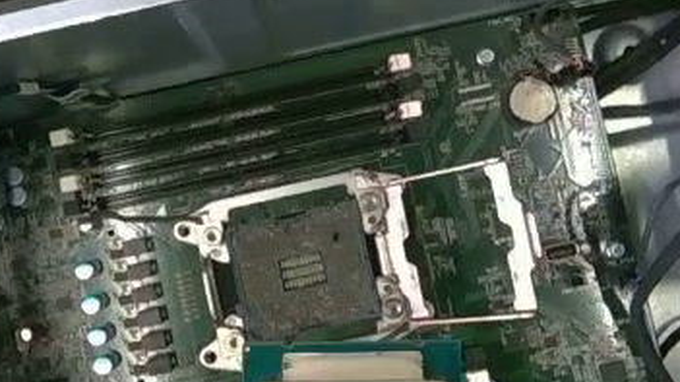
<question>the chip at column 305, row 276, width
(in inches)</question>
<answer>around 2.3 in</answer>
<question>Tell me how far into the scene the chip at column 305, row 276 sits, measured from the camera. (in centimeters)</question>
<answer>around 33.2 cm</answer>
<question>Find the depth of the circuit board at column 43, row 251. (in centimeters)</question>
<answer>around 33.8 cm</answer>
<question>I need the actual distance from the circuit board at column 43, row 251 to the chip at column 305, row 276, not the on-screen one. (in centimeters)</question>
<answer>around 11.6 cm</answer>
